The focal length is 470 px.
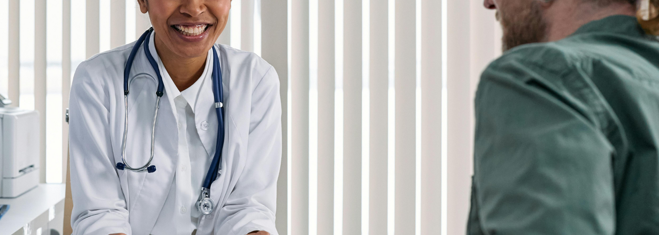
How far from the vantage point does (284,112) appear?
91.7 inches

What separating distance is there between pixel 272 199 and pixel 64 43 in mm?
1626

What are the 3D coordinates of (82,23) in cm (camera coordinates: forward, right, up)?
(230, -121, 46)

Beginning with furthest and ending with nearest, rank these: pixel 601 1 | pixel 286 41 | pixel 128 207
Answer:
pixel 286 41, pixel 128 207, pixel 601 1

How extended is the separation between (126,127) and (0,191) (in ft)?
3.44

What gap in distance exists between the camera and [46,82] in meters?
2.33

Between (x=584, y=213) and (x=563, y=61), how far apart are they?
5.9 inches

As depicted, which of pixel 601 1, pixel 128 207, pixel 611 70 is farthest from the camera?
pixel 128 207

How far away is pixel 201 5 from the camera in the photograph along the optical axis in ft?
4.05

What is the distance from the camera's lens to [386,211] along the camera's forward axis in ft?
7.78

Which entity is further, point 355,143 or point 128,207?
point 355,143

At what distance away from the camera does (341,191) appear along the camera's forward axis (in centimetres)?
238

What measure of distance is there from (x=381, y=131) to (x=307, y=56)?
53 centimetres

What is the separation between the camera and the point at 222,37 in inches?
90.7

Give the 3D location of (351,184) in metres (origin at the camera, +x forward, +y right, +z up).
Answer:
(2.36, 0.11, -0.34)

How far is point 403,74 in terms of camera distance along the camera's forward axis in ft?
7.64

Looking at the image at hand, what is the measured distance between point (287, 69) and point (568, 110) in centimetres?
197

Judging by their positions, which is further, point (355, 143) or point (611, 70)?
point (355, 143)

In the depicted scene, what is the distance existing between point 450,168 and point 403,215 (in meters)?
0.34

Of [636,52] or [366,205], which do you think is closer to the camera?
[636,52]

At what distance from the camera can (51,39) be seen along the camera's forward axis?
2.31m

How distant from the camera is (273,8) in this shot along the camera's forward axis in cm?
230

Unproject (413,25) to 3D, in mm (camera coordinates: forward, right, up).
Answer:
(2311, 416, 455)
